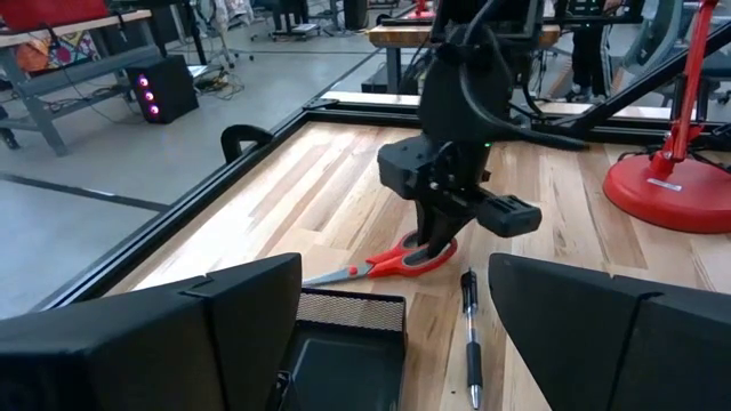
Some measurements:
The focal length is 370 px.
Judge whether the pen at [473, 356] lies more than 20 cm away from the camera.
Yep.
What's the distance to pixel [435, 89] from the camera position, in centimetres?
29.0 cm, roughly.
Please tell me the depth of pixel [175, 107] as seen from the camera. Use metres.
Looks like 3.342 m.
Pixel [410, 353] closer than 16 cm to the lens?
Nope.
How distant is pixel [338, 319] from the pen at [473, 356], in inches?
4.7 in or so.
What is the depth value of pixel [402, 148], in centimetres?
That's 36.5 cm.
